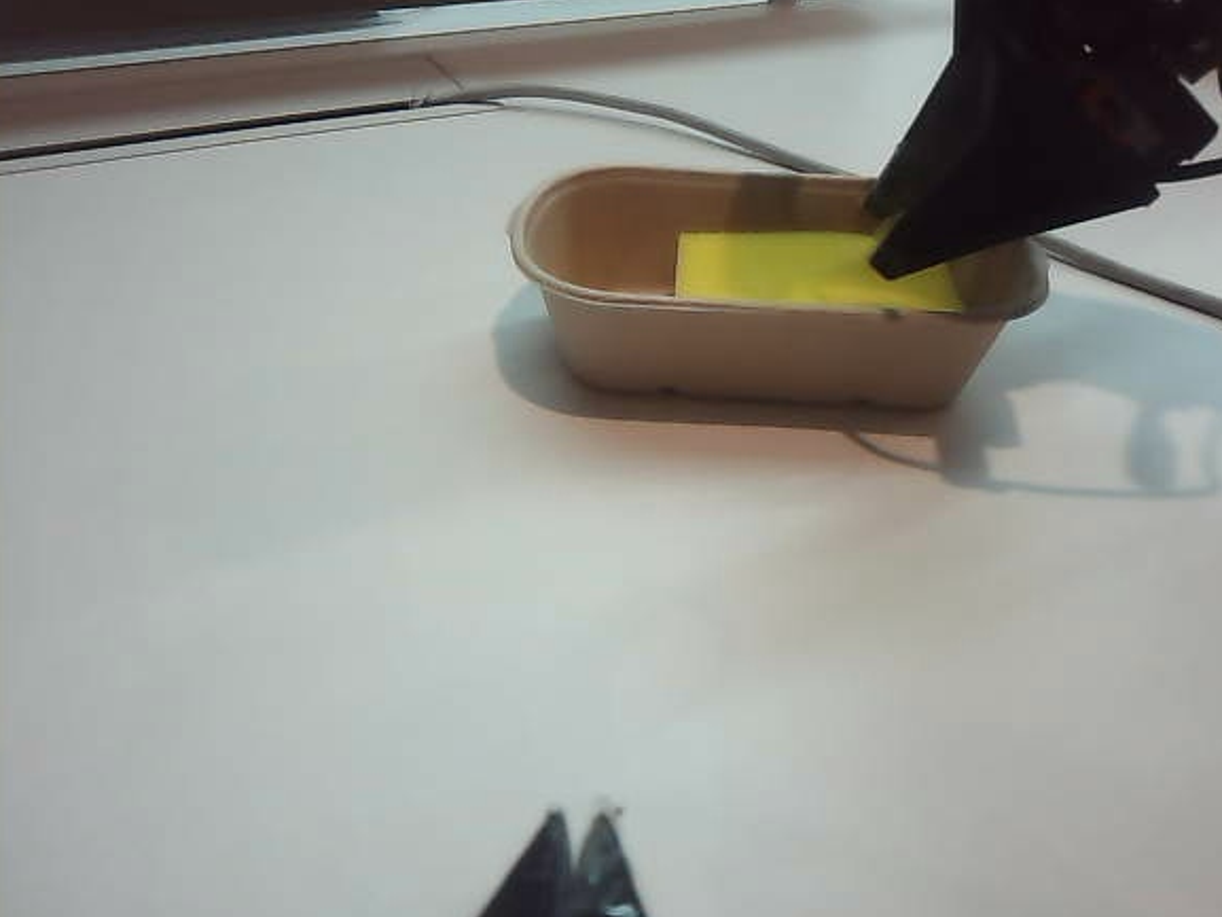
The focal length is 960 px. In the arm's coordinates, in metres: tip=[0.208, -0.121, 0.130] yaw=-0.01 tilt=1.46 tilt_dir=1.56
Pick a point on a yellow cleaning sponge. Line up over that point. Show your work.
Yellow cleaning sponge: at (797, 274)
Where the gripper would land: below the image
Error right in the image ≈ 0.051 m
Error up in the image ≈ 0.273 m
Image right, in the arm's axes = (cos(yaw), sin(yaw)) = (cos(-0.01), sin(-0.01)) = (1.000, -0.010)
Image up, in the arm's axes = (-sin(yaw), cos(yaw)) = (0.010, 1.000)
Move = error right · image right + error up · image up = 0.051 · (1.000, -0.010) + 0.273 · (0.010, 1.000) = (0.054, 0.272) m
Goal = tip + move = (0.208, -0.121) + (0.054, 0.272) = (0.262, 0.151) m
Distance to move = √(0.054² + 0.272²) = 0.277 m
Lined up before moving (within 0.02 m)? 0.277 ≥ 0.02, so no
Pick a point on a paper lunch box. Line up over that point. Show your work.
Paper lunch box: at (761, 358)
Where the gripper would land: below the image
Error right in the image ≈ 0.037 m
Error up in the image ≈ 0.229 m
Image right, in the arm's axes = (cos(yaw), sin(yaw)) = (cos(-0.01), sin(-0.01)) = (1.000, -0.010)
Image up, in the arm's axes = (-sin(yaw), cos(yaw)) = (0.010, 1.000)
Move = error right · image right + error up · image up = 0.037 · (1.000, -0.010) + 0.229 · (0.010, 1.000) = (0.039, 0.229) m
Goal = tip + move = (0.208, -0.121) + (0.039, 0.229) = (0.247, 0.108) m
Distance to move = √(0.039² + 0.229²) = 0.232 m
Lined up before moving (within 0.02 m)? 0.232 ≥ 0.02, so no
